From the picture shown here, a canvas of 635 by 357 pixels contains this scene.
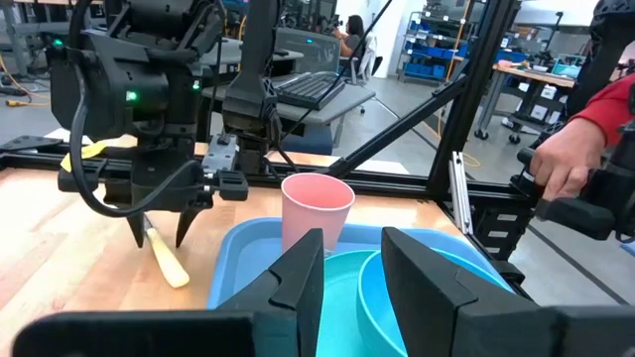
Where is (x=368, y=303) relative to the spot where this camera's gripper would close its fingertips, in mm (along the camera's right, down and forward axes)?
(35, 95, 190)

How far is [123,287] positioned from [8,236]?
16.5 cm

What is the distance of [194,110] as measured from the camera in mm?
325

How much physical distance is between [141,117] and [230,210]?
0.24 m

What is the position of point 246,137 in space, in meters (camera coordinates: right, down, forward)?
(-0.124, -0.075, 0.541)

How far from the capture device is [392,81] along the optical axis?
5.83 meters

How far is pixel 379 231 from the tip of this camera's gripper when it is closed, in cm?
36.8

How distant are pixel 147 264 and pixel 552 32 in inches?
225.42

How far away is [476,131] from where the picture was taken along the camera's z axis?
479.3cm

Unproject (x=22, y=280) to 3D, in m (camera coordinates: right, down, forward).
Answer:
(-0.295, 0.098, 0.316)

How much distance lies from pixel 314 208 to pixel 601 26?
2.294 ft

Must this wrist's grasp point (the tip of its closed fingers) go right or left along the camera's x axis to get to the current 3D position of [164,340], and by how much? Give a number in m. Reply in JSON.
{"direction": "left", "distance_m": 0.028}

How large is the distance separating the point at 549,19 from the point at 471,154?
2.43 meters

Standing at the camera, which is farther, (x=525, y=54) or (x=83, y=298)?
(x=525, y=54)

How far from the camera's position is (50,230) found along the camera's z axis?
384mm

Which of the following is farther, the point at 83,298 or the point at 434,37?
the point at 434,37

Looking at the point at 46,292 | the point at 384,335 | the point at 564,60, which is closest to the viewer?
the point at 384,335

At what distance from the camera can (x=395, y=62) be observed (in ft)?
18.66

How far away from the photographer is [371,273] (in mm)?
299

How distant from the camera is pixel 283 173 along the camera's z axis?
59.8 cm

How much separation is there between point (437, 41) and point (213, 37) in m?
5.90

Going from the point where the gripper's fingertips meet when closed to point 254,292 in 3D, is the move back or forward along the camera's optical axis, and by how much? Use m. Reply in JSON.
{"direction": "back", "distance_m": 0.045}

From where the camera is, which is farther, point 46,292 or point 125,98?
point 46,292

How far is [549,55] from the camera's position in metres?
4.29

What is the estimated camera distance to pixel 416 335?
7.8 cm

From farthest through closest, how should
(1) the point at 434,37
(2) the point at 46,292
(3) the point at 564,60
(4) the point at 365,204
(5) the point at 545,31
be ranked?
(1) the point at 434,37, (5) the point at 545,31, (3) the point at 564,60, (4) the point at 365,204, (2) the point at 46,292

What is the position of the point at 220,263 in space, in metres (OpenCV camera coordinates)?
(-0.110, 0.090, 0.353)
